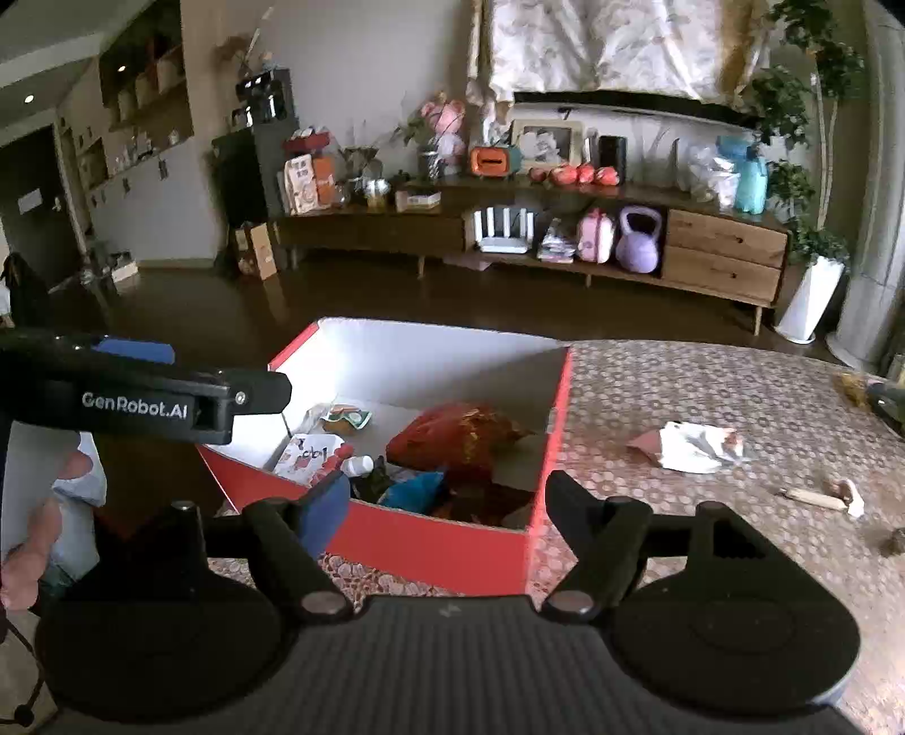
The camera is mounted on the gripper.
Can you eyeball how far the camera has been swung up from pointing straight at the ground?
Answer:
55°
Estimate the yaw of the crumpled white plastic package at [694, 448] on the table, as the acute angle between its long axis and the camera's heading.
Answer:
77°
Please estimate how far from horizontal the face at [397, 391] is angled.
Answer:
84°
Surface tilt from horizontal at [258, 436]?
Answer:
90°
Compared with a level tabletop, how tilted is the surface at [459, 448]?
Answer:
38°
